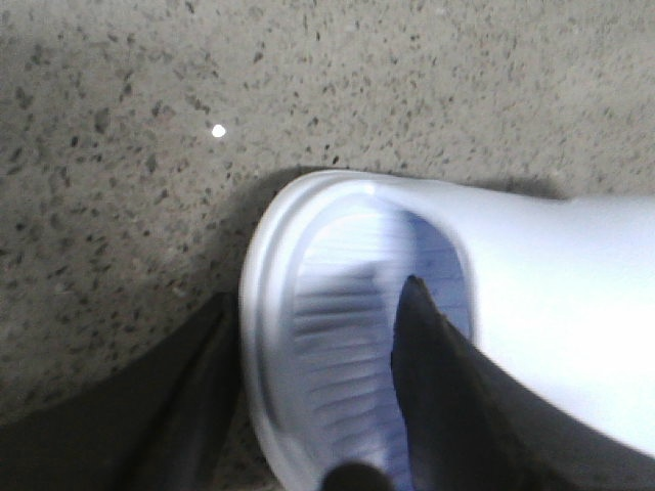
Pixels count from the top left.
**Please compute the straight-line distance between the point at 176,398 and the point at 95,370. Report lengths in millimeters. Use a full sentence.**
The real-world distance between the point at 176,398 and the point at 95,370 is approximately 44 mm.

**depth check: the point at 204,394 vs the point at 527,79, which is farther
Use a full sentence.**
Of the pair the point at 204,394 and the point at 527,79, the one farther out is the point at 527,79.

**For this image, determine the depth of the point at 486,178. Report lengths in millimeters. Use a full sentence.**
Seen from the camera, the point at 486,178 lies at a depth of 178 mm.

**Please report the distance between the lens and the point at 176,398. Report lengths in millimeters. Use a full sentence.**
The camera sees the point at 176,398 at a depth of 78 mm.

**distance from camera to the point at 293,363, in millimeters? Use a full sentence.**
From the lens, the point at 293,363 is about 123 mm away.

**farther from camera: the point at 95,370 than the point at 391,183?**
no

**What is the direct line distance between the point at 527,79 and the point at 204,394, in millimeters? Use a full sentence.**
As the crow flies, the point at 527,79 to the point at 204,394 is 167 mm.

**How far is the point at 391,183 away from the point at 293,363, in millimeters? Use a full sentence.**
The point at 293,363 lies at a distance from the point at 391,183 of about 54 mm.

